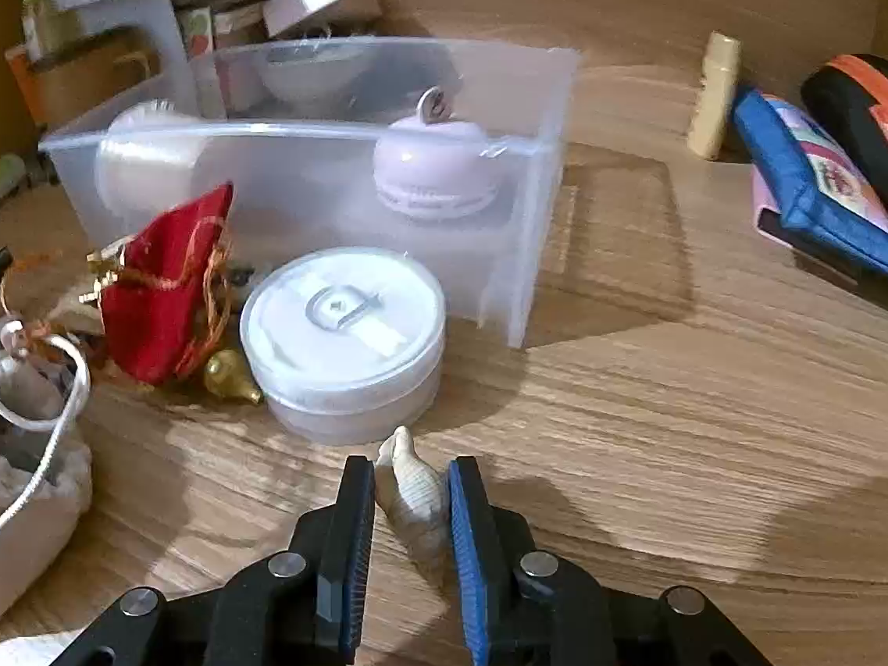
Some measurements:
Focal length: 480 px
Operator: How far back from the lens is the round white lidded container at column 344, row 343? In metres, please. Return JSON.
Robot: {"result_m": 0.139}
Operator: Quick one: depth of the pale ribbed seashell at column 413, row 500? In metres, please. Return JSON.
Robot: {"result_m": 0.113}
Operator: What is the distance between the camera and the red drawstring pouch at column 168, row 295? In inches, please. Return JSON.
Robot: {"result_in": 6.1}
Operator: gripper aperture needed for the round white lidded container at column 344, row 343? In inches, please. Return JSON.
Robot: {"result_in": 2.4}
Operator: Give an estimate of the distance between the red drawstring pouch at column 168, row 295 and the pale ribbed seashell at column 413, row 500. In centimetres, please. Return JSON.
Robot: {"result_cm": 11.0}
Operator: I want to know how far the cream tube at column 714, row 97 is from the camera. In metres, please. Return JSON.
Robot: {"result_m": 0.259}
